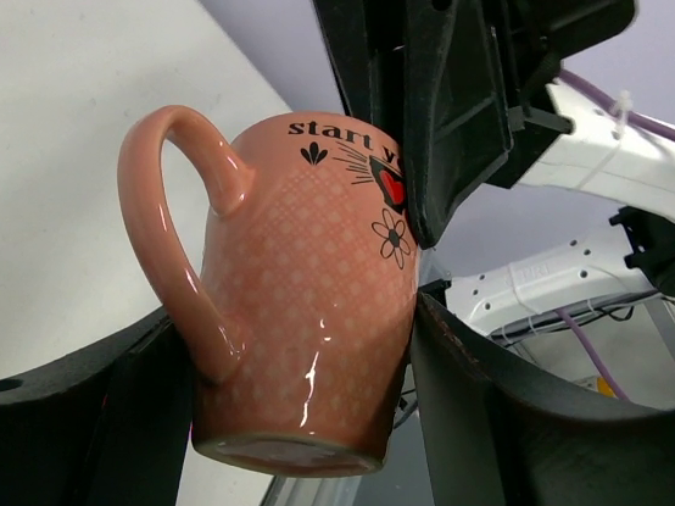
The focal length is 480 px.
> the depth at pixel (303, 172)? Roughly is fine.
5 inches.
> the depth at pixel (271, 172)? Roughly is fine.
5 inches.
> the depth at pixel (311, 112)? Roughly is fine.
5 inches.
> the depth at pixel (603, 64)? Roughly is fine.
24 inches.
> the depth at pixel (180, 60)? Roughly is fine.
25 inches.
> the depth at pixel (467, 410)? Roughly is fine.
4 inches.
